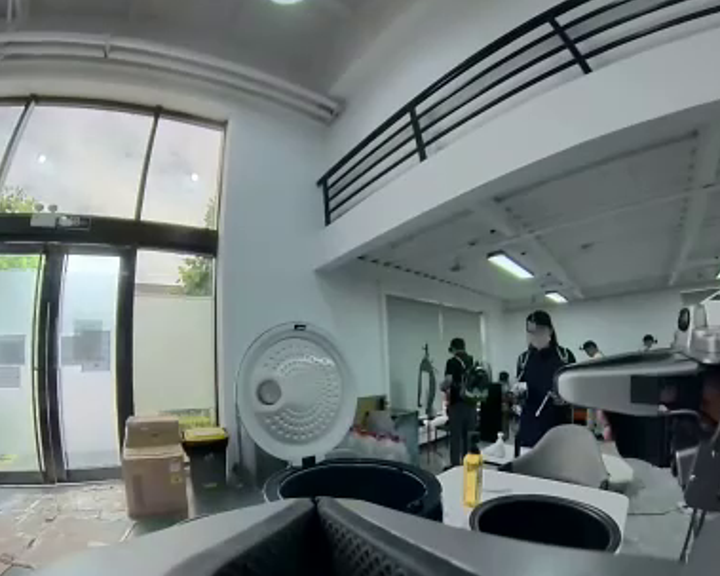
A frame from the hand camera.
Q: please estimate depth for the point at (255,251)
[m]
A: ~3.90 metres
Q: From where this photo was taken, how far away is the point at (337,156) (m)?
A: ~4.77 metres
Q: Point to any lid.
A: (293,390)
